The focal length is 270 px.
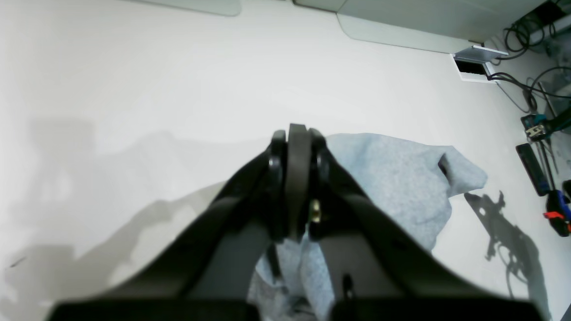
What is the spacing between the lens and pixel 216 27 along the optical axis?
1.263 feet

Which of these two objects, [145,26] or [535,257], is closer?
[145,26]

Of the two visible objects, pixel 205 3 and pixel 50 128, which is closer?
pixel 50 128

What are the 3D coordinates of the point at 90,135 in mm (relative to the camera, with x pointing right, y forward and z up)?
(-204, 284, 27)

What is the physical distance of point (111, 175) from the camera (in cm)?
27.9

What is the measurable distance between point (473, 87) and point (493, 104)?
82 millimetres

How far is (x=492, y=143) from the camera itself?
571mm

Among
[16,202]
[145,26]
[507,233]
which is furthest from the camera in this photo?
[507,233]

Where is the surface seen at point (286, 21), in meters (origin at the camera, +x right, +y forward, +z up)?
(0.003, 0.436, 0.226)

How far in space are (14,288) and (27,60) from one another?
23.0cm

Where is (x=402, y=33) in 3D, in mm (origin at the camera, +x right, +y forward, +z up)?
(237, 536, 259)

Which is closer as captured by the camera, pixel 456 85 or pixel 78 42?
pixel 78 42

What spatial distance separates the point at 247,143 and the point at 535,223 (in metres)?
0.640

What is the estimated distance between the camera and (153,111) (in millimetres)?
313

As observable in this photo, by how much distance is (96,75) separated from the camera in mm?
306

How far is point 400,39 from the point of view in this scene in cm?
52.6

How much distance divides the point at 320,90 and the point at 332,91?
0.023 metres

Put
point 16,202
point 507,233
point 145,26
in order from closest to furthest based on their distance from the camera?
point 16,202
point 145,26
point 507,233

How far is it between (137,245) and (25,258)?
8.8 centimetres

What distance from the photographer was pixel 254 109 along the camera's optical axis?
36.0 centimetres

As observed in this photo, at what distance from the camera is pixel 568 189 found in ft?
2.196

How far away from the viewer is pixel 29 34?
11.73 inches

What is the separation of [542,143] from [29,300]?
41.01 inches
